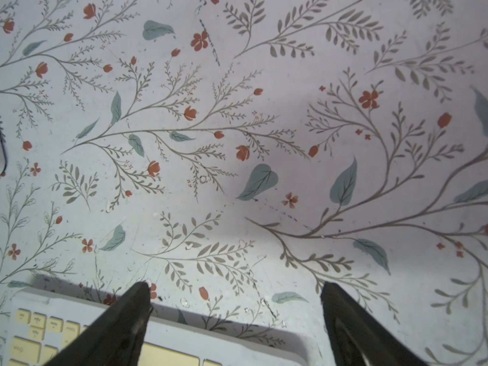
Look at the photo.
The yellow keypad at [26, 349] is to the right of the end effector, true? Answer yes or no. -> no
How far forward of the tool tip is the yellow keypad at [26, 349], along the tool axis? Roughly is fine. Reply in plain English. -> The axial distance from the jaws to the yellow keypad at [26, 349] is 3 cm.
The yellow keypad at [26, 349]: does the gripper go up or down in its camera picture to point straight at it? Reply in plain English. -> In the camera picture, the vertical way to aim at the yellow keypad at [26, 349] is down.
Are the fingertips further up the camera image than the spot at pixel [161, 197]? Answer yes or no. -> No.
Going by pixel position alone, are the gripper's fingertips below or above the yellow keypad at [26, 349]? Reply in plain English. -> In the image, the gripper's fingertips are above the yellow keypad at [26, 349].
